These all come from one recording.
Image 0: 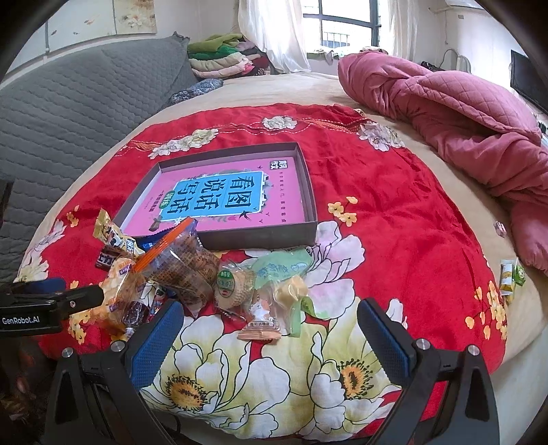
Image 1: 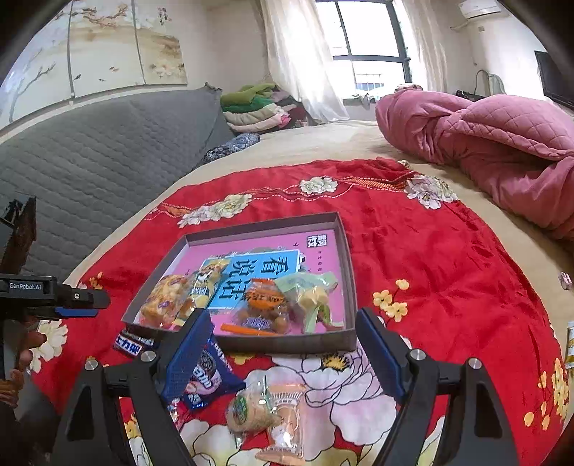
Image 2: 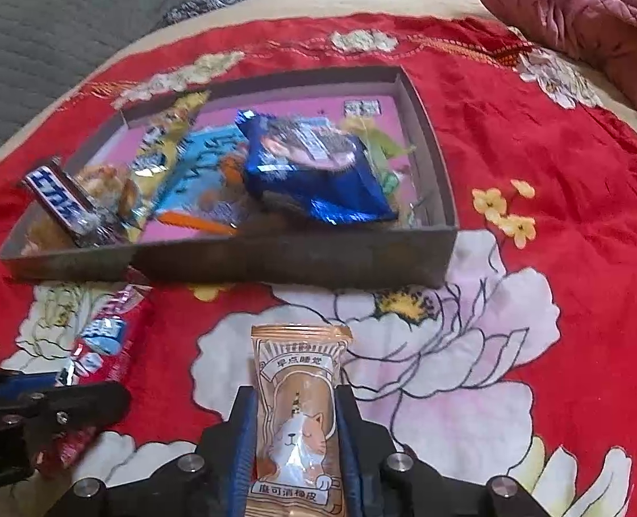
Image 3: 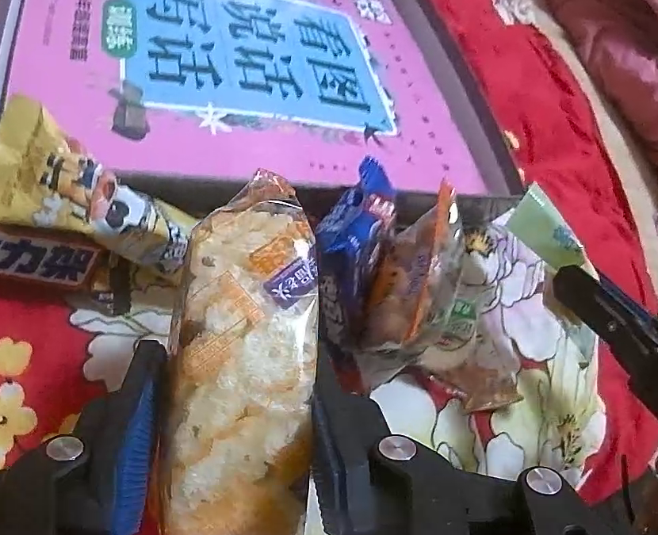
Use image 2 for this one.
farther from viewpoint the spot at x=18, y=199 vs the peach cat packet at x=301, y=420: the spot at x=18, y=199
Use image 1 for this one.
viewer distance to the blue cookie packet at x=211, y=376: 16.7 cm
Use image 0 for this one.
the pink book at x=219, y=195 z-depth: 32.0 cm
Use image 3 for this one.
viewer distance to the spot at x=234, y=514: 8.9 cm
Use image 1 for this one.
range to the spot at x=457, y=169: 50.8 cm
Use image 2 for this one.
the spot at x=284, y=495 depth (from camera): 8.3 cm
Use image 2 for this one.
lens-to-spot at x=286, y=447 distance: 8.7 cm
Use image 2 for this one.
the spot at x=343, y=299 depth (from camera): 15.8 cm
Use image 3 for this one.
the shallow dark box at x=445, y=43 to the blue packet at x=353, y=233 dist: 24.4 cm
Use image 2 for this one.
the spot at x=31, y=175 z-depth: 16.7 cm
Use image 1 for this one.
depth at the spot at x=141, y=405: 4.5 cm
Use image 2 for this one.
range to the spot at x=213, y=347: 14.8 cm
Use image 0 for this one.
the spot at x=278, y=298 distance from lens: 17.9 cm
